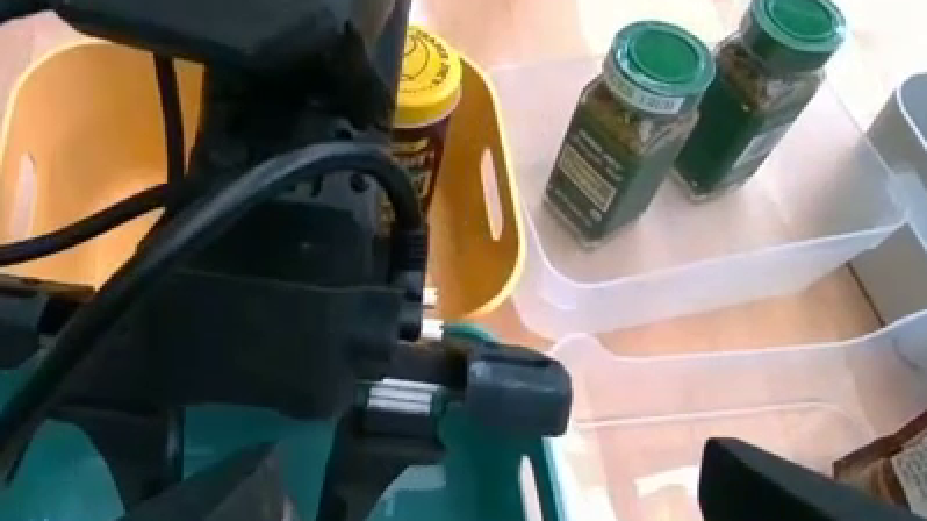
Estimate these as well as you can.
- If the yellow tray located at (105, 110) were pushed directly toward the centre of the photo, which way would it move in the image, left or right?
- right
- With the gripper at the image centre, which of its sides is less likely to bump the yellow tray located at (105, 110), left or right?
- right
